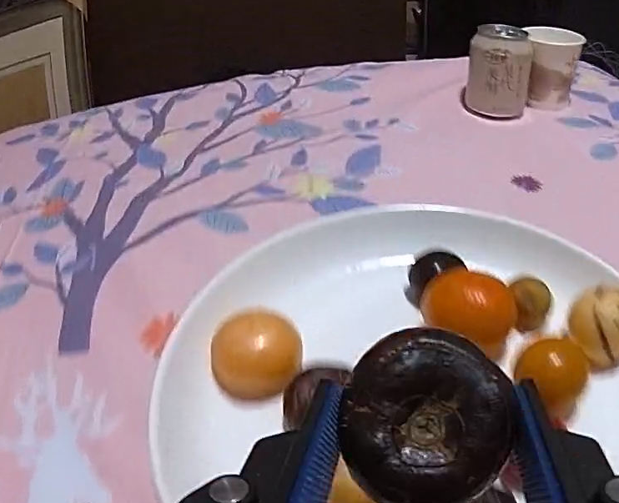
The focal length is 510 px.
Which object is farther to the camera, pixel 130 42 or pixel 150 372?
pixel 130 42

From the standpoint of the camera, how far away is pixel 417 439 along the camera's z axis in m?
0.102

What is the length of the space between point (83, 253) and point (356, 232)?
0.679 ft

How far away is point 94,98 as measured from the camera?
1.215 meters

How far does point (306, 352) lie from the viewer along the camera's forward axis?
0.867 feet

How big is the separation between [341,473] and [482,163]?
326 mm

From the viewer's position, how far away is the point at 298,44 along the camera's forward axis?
1242 millimetres

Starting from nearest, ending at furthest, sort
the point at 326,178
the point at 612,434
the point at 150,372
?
1. the point at 612,434
2. the point at 150,372
3. the point at 326,178

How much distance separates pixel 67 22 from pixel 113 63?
6.64 inches

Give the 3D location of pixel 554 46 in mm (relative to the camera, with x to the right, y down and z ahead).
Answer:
(242, -216, 455)

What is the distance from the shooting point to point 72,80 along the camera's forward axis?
1.143m

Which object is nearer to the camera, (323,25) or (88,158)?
(88,158)

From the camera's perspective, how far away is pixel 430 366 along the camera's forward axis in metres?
0.107

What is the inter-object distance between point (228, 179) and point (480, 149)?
226 millimetres

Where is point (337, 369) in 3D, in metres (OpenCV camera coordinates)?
(0.012, 0.053, 0.228)

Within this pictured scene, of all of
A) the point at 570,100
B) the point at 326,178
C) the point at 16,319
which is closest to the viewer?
the point at 16,319

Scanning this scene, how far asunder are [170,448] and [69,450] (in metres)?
0.079

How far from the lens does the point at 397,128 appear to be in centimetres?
47.8

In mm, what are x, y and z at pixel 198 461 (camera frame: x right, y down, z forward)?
(-51, 88, 205)

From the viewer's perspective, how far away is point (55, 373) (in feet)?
0.897

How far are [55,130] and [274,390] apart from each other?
47.0 cm

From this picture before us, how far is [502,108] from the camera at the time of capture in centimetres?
48.4
